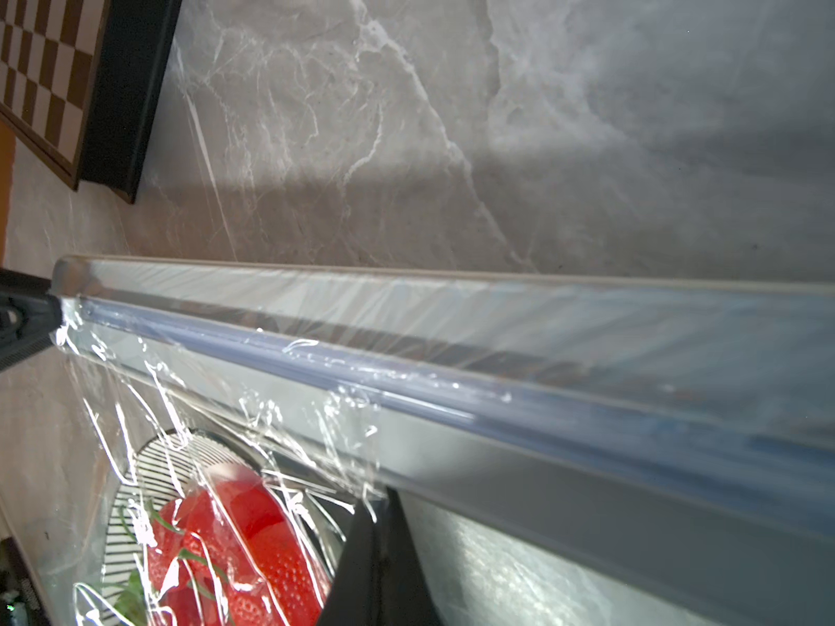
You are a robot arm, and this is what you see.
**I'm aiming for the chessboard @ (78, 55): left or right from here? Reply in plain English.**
Left, judging by the image.

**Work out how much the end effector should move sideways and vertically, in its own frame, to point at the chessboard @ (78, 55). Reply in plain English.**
It's 22.3 cm to the left and 12.6 cm up in the gripper's frame.

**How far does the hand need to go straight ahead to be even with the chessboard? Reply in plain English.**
24.1 cm ahead.

